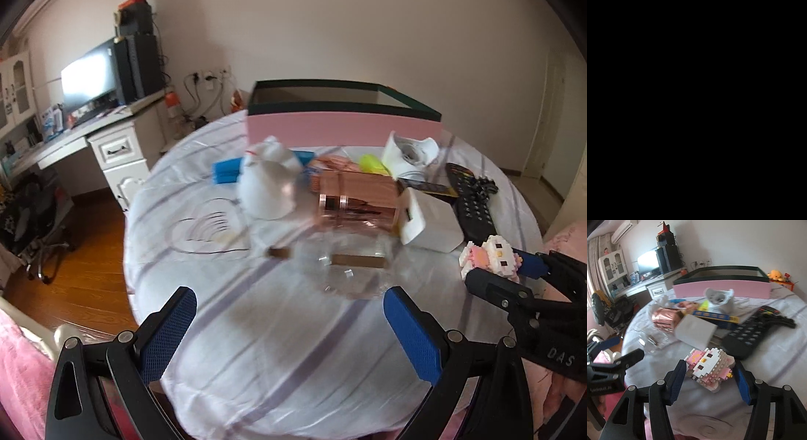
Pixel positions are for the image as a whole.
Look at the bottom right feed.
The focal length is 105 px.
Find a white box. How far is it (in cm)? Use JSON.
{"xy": [695, 331], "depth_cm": 13.8}
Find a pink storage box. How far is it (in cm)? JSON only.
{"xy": [723, 287], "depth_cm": 25.4}
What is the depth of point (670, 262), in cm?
96.3
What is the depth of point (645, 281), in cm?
111.5
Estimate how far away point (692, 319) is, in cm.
15.0
